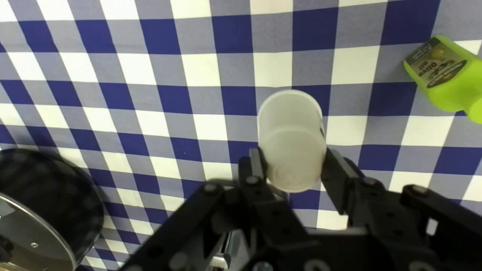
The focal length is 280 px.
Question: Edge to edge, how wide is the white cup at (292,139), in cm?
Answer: 3.8 centimeters wide.

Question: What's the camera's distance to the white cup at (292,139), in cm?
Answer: The camera is 14.9 centimeters from the white cup at (292,139).

